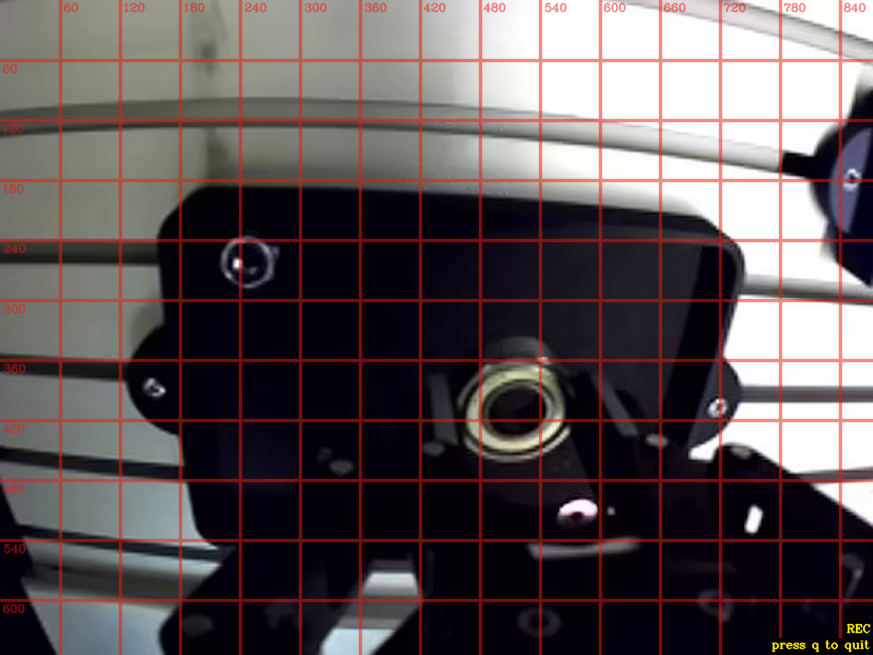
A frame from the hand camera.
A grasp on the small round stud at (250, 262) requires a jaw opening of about 0.7 in.
